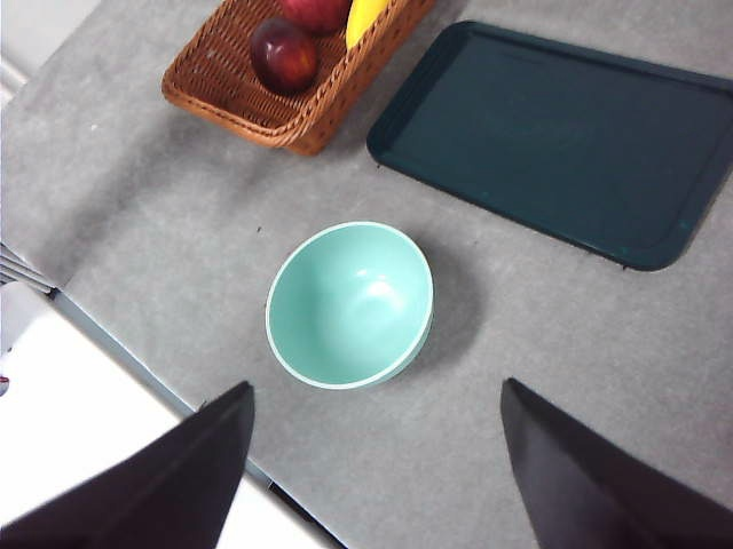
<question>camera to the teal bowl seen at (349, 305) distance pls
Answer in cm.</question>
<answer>40.5 cm</answer>
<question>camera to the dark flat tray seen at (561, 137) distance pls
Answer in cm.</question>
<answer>40.3 cm</answer>
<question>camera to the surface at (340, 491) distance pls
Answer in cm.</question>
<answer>35.0 cm</answer>
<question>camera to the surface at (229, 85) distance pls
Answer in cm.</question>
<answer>54.1 cm</answer>
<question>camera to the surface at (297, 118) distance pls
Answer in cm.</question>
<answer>42.3 cm</answer>
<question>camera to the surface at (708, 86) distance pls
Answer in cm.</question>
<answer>37.8 cm</answer>
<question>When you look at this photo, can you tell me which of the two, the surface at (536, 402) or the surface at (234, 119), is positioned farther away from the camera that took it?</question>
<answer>the surface at (234, 119)</answer>
